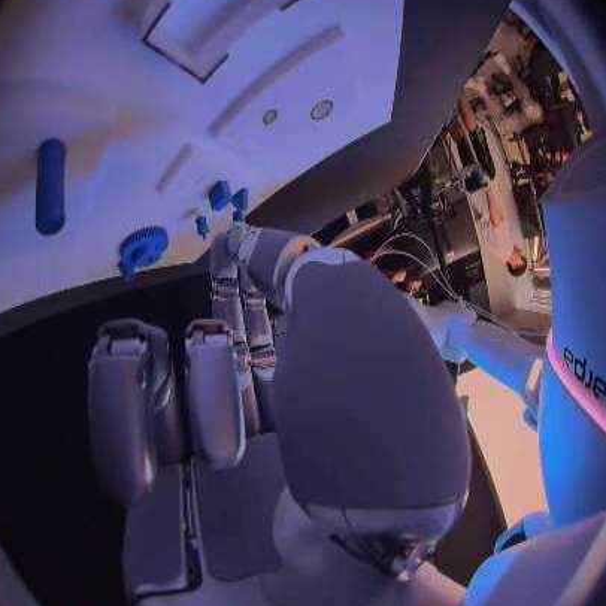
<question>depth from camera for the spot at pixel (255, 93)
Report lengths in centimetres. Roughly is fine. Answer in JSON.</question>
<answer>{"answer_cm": 11}</answer>
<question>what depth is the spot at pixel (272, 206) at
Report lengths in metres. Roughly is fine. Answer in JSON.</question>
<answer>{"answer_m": 0.33}</answer>
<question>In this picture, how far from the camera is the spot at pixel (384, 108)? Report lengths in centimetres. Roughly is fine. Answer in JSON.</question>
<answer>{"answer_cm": 18}</answer>
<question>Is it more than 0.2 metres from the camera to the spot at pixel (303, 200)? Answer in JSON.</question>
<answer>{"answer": true}</answer>
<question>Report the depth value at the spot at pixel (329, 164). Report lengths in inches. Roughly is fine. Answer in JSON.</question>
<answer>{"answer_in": 11}</answer>
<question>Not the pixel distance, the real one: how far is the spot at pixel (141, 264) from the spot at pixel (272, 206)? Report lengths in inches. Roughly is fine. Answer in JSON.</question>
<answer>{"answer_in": 9}</answer>
